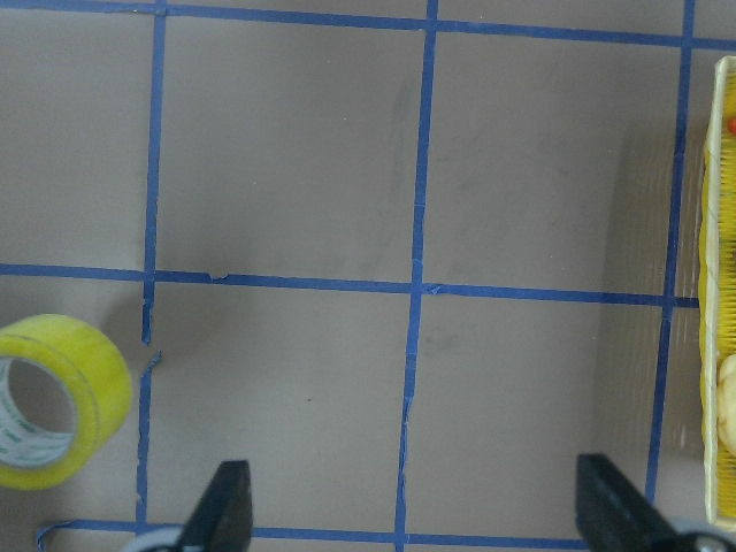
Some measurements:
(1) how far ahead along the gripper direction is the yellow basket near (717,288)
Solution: 27.1 centimetres more.
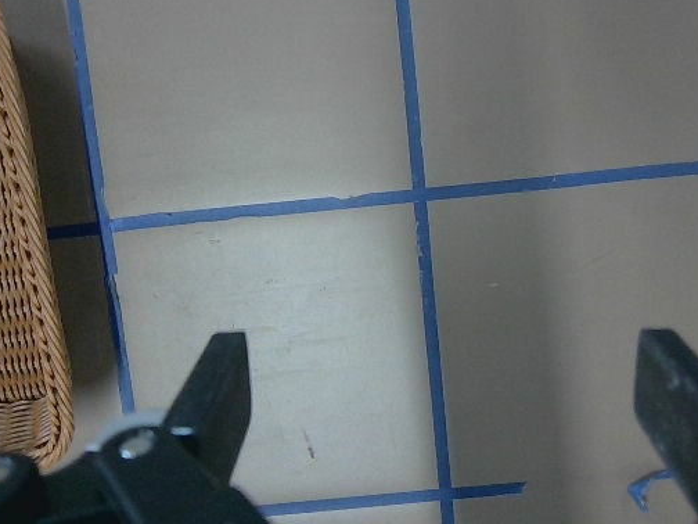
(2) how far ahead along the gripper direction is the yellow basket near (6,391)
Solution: 27.7 centimetres more.
